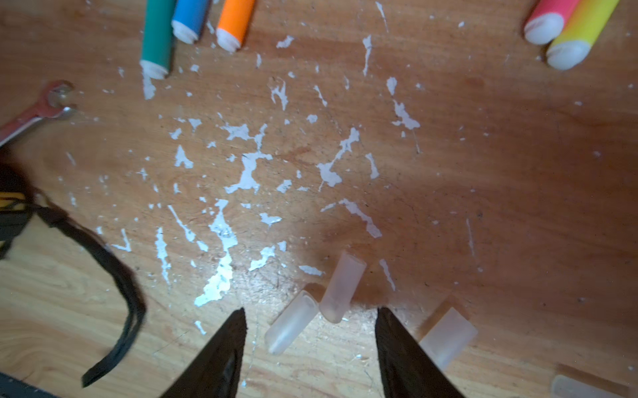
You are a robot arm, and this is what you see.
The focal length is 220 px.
### If the photo were cut vertically halfway between the pink pen located at column 546, row 27 and the blue pen located at column 189, row 15, would the pink pen located at column 546, row 27 be on the right or left piece?
right

### Suppose the image is rotated so its right edge becomes the top edge. Would the pink pen located at column 546, row 27 be above or below the blue pen located at column 189, row 15?
above

